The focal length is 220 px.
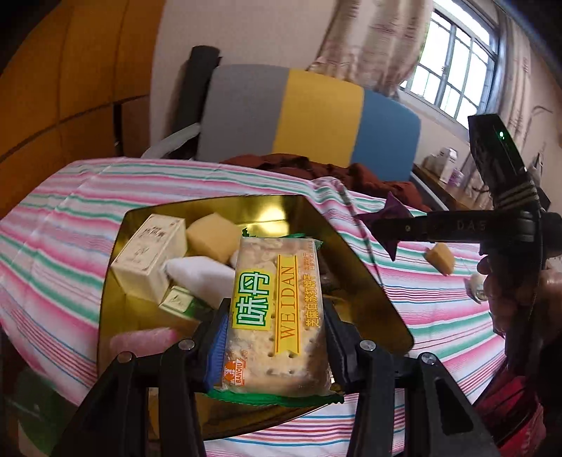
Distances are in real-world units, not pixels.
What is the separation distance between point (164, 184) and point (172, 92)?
1.10 meters

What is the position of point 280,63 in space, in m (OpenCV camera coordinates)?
(0.026, -1.021, 0.887)

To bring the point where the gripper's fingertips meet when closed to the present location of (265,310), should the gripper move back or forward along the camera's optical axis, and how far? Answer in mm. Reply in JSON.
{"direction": "back", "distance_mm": 26}

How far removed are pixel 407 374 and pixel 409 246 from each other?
0.42 m

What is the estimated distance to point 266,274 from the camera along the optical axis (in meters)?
0.12

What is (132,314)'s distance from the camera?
19.3cm

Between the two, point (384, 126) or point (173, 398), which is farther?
point (384, 126)

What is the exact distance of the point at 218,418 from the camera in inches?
5.44

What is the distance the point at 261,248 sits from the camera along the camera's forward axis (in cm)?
13.2

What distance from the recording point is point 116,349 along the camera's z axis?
129 mm

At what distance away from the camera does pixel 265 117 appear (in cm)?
87.9

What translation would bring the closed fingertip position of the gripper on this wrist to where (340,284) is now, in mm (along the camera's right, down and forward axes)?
(83, 15, 136)

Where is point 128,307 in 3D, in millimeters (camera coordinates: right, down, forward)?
(-167, 69, 197)

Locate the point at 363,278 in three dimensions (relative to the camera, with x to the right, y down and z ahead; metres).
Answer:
(0.102, 0.037, 0.236)

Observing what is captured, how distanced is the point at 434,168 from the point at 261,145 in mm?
1162

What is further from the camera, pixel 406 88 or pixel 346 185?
pixel 406 88

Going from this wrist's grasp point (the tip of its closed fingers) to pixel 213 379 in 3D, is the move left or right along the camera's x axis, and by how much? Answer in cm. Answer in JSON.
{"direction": "left", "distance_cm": 2.3}

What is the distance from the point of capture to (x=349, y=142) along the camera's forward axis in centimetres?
91.4

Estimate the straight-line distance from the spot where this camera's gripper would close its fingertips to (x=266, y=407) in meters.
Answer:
0.11

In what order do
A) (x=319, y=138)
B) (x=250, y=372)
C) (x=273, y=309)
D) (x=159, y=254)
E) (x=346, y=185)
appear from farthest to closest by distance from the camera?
(x=319, y=138)
(x=346, y=185)
(x=159, y=254)
(x=273, y=309)
(x=250, y=372)

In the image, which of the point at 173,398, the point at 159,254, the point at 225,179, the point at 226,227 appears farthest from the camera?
the point at 225,179

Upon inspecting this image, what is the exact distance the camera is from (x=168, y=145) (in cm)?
66.8

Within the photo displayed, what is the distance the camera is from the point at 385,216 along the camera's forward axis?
0.18 metres

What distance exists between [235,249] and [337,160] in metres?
0.88

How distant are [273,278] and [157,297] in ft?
0.51

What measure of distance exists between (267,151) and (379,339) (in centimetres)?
94.6

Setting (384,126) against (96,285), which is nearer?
(96,285)
